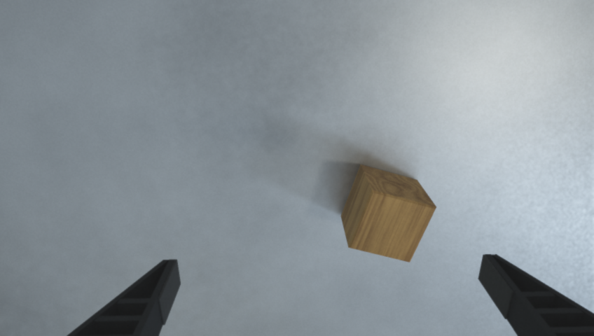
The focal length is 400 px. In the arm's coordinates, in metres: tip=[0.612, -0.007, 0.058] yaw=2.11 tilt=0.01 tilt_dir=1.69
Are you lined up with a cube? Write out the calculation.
Cube: pixel (386, 213)
Where the gripper would land: (312, 156)
Offset right in the image ≈ 0.030 m
Offset up in the image ≈ -0.016 m
Image right, in the arm's axes = (cos(yaw), sin(yaw)) = (cos(2.11), sin(2.11)) = (-0.513, 0.858)
Image up, in the arm's axes = (-sin(yaw), cos(yaw)) = (-0.858, -0.513)
Move = offset right · image right + offset up · image up = 0.030 · (-0.513, 0.858) + (-0.016) · (-0.858, -0.513) = (-0.002, 0.034) m
New position = tip + move = (0.612, -0.007) + (-0.002, 0.034) = (0.610, 0.027) m
Distance to move = √((-0.002)² + 0.034²) = 0.034 m
Lined up (within 0.02 m)? 0.034 ≥ 0.02, so no
